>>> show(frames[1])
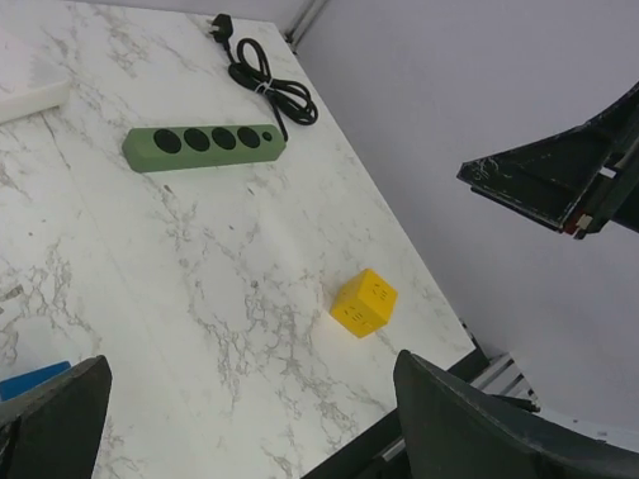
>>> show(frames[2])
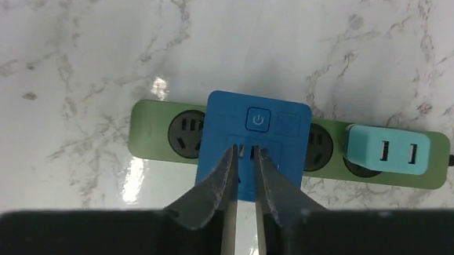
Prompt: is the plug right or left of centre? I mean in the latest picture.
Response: Right.

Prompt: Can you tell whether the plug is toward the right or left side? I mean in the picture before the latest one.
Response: Left.

